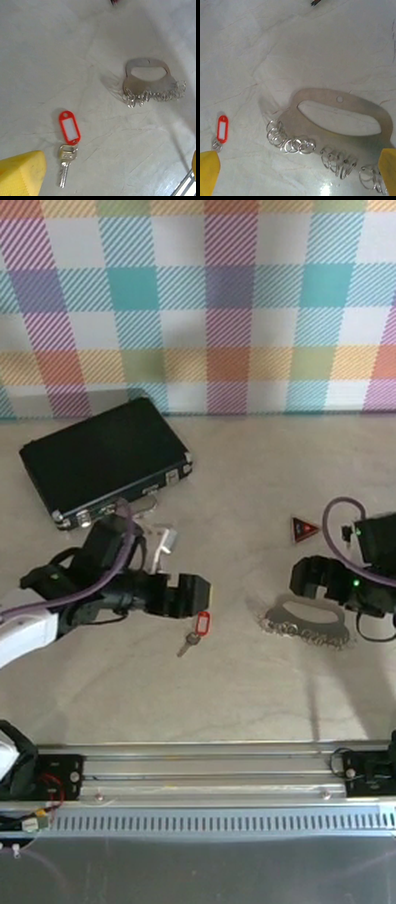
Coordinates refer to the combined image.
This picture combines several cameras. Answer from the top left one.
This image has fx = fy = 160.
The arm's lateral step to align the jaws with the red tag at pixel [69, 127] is 67 millimetres left.
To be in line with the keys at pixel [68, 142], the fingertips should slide 67 millimetres left.
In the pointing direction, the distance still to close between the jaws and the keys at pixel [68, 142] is 102 millimetres.
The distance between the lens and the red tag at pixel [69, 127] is 222 millimetres.
